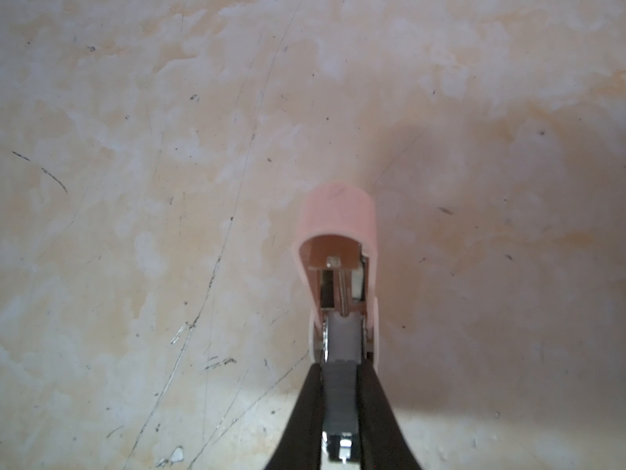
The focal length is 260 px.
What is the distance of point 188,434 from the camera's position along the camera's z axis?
13.6 centimetres

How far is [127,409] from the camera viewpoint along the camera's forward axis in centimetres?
14.4

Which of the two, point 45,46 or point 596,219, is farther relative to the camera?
point 45,46

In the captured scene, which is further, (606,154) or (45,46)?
(45,46)

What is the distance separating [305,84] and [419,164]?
0.073 metres

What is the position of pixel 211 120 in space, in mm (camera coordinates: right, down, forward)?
(-55, -60, 151)

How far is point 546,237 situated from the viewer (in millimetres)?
111

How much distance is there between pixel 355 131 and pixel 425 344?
0.103 metres

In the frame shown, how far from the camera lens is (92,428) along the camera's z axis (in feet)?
0.481

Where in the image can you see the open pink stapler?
(337, 220)

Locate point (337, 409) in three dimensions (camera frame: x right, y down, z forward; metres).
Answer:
(0.007, 0.047, 0.076)

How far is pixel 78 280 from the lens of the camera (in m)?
0.157

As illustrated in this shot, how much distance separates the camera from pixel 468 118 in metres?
0.123

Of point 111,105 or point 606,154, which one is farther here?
point 111,105

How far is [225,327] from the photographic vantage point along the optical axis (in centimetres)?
13.7

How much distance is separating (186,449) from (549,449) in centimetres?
16.5

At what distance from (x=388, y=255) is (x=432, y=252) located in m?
0.020

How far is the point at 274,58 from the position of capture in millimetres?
148
